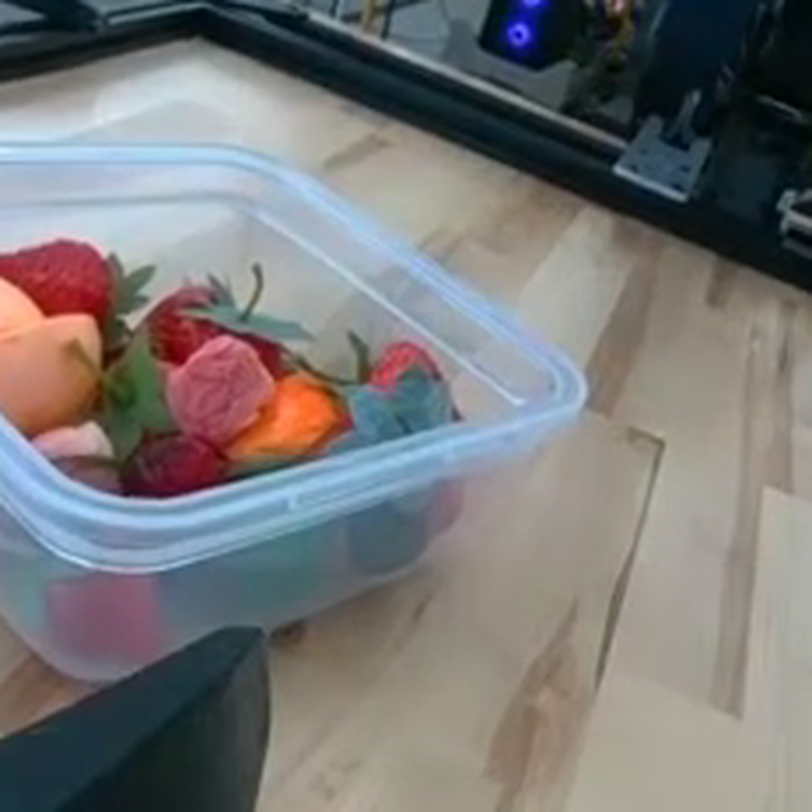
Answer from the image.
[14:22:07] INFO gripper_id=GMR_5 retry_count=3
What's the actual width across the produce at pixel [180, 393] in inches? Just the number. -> 1.1
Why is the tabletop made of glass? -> It isn't glass; the tabletop looks like wood.
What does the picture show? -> A clear plastic container of strawberries and other red, pink and orange items sits on a wooden surface, with dark equipment in the background.
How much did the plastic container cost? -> Can't tell from the photo.
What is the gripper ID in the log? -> The gripper ID is GMR_5.
